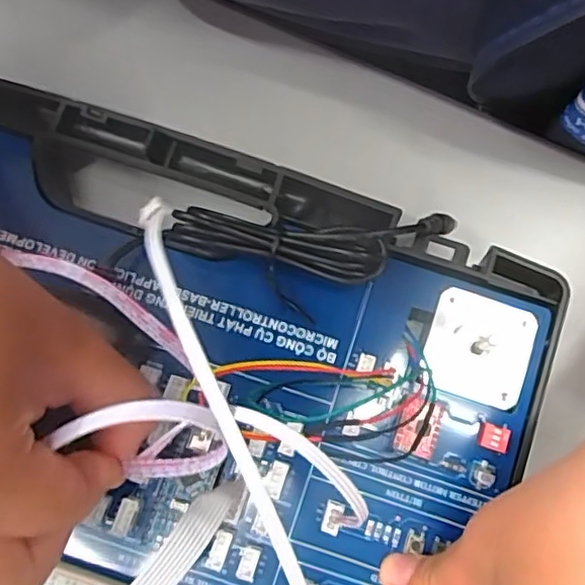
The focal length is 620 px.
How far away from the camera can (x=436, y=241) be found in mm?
257

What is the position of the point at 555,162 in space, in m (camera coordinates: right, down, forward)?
(0.135, -0.067, 0.306)

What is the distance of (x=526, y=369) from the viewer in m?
0.244

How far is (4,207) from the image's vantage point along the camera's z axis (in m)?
0.267

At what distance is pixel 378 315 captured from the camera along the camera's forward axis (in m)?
0.253

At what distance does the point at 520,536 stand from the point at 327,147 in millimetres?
217

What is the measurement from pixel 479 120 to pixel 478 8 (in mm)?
100

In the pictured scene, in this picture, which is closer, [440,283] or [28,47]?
[440,283]

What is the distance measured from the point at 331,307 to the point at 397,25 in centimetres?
11.6

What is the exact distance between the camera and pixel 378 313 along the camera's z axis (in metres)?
0.253

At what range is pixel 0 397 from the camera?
155 mm

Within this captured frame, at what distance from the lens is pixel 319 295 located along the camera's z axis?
0.255 metres

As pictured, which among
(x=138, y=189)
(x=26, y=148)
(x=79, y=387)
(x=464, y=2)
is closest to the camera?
(x=79, y=387)

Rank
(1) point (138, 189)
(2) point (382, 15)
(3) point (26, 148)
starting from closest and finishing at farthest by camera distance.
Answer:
1. (2) point (382, 15)
2. (3) point (26, 148)
3. (1) point (138, 189)

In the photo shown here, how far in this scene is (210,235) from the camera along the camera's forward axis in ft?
0.829

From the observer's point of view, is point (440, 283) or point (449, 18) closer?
point (449, 18)

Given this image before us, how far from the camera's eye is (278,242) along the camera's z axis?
0.243 m

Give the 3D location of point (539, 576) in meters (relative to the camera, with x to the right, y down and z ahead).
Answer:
(0.064, 0.073, 0.154)

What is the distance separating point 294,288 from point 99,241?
0.082 metres

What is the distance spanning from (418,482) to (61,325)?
0.142 metres

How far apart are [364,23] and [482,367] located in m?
0.148

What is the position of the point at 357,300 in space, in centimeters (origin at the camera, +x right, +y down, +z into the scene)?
(2.7, 0.3, 25.3)
